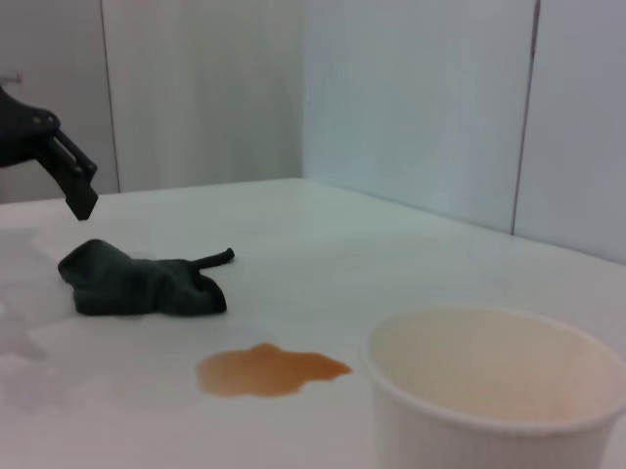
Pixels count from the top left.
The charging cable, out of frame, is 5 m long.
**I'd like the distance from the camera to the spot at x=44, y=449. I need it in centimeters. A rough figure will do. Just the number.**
26

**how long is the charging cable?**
The charging cable is 5 m long.

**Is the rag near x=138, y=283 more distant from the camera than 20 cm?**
yes

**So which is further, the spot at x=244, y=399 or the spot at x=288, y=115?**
spot at x=288, y=115

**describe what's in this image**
A dark crumpled cloth and a flat orange-brown patch like a spill sit on a white table, with a white cup-like container in the near right corner, part of a black arm or gripper at the left edge, and pale panels behind.

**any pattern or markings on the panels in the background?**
They look plain apart from thin dark vertical seam lines.

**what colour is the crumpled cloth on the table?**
It's a very dark green, close to black.

